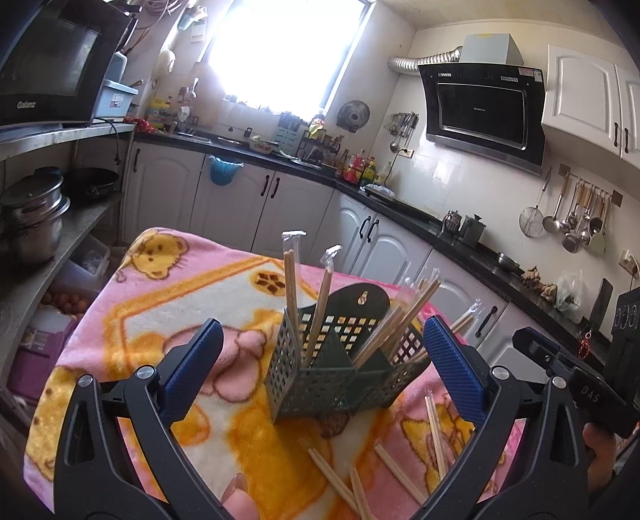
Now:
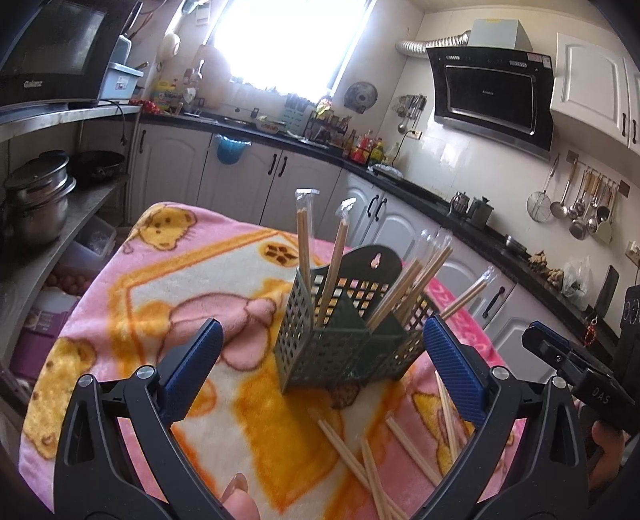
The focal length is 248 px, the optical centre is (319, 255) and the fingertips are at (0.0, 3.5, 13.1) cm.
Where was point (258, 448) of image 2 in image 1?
[251, 475]
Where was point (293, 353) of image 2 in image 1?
[282, 389]
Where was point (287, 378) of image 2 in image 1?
[278, 410]
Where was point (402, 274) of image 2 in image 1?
[388, 313]
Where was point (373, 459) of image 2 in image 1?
[362, 485]
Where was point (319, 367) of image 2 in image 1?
[308, 400]
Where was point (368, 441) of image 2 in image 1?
[357, 468]
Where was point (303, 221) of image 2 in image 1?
[289, 262]
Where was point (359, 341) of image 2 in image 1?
[345, 377]
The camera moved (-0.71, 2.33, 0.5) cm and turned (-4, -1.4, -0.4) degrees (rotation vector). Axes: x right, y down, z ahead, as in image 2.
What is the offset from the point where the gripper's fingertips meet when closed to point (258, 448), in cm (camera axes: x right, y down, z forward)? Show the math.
In image 1: (251, 475)
Lens distortion: too large to triangulate
Depth ≈ 17.1 cm
Right of the camera ≈ -5.6 cm
Down from the camera ≈ 17.9 cm
Offset = (right, down, depth) - fingertips = (-5.6, 17.9, 17.1) - (0.0, 3.5, 13.1) = (-5.6, 14.4, 4.0) cm
Between the fingers? no
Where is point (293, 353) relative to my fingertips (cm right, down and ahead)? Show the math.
In image 1: (282, 389)
Lens distortion: too large to triangulate
Depth ≈ 22.2 cm
Right of the camera ≈ -2.4 cm
Down from the camera ≈ 9.4 cm
Offset = (right, down, depth) - fingertips = (-2.4, 9.4, 22.2) - (0.0, 3.5, 13.1) = (-2.4, 5.9, 9.1) cm
Between the fingers? no
